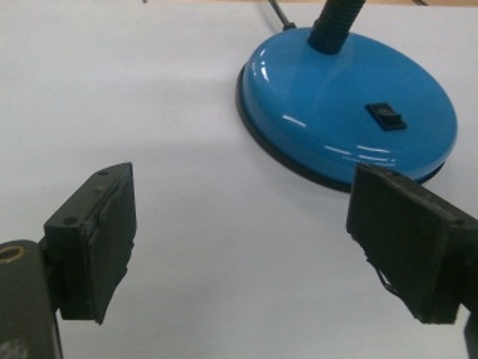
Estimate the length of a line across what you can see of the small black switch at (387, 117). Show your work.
Real size ≈ 2.0 cm
Edges: (375, 103), (397, 129)
Size in pixels = √((397 - 375)² + (129 - 103)²) = 34 px
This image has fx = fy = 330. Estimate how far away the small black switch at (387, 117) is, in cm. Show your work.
Depth = focal length × real size / size in pixels = 330 × 2.0 / 34 = 19.4 cm
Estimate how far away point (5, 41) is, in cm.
22.4
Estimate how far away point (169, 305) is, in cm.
13.1
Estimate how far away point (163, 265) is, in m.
0.141
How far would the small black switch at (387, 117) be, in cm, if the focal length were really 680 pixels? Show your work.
Depth = focal length × real size / size in pixels = 680 × 2.0 / 34 = 40.0 cm
